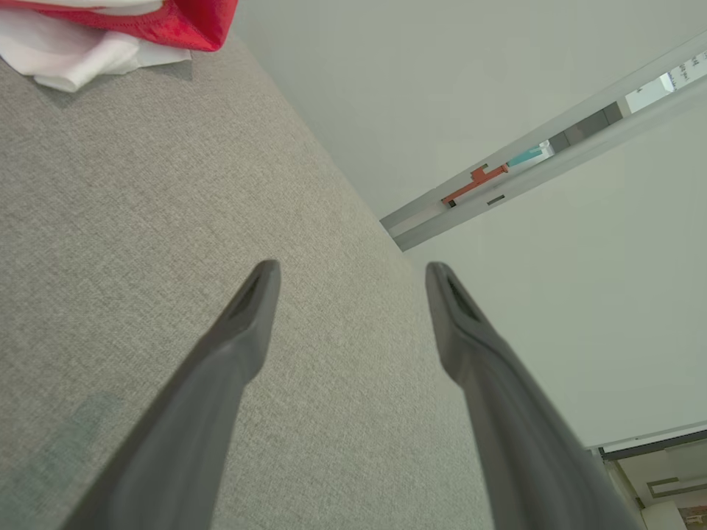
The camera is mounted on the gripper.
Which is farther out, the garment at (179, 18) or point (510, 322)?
Point (510, 322).

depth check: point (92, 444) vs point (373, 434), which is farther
That's point (373, 434).

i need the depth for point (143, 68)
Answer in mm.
227 mm or so.

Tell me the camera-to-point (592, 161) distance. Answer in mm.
It's roughly 666 mm from the lens.

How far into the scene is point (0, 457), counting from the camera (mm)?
Roughly 112 mm from the viewpoint.

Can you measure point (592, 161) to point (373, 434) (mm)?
roughly 672 mm

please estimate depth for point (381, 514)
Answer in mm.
It's roughly 235 mm from the lens.

